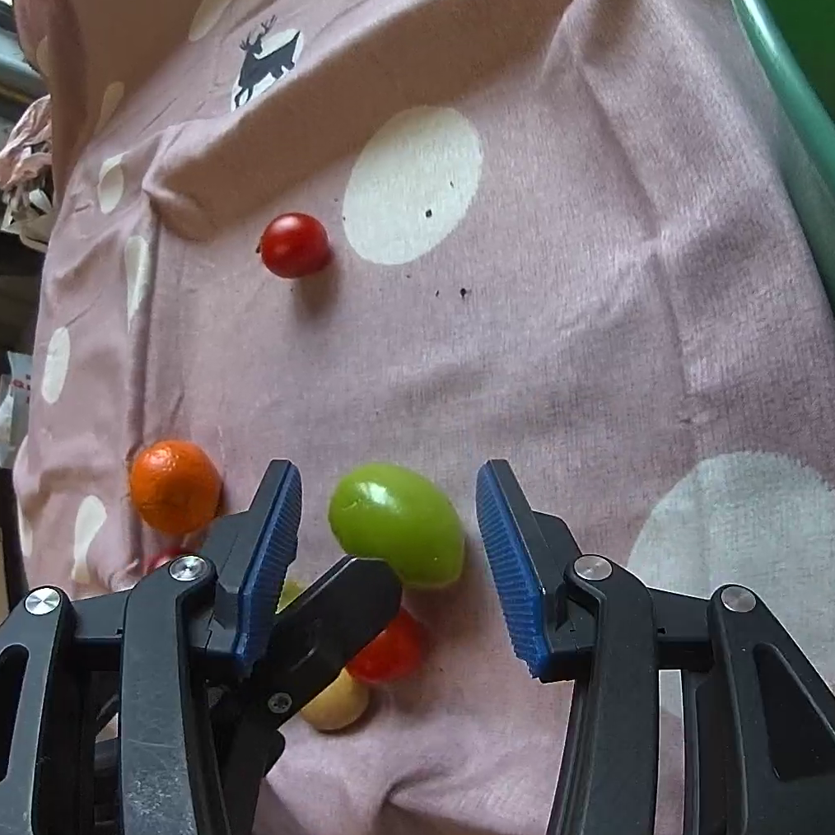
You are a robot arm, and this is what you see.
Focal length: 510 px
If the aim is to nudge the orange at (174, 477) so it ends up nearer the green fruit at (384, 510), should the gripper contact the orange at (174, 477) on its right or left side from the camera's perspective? left
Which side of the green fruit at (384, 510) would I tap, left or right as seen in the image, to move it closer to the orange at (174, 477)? right
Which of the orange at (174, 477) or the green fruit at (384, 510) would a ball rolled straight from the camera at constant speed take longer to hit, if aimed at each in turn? the orange
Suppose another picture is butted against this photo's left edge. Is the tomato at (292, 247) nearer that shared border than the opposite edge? yes
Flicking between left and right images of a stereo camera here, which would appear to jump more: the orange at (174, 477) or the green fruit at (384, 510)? the green fruit
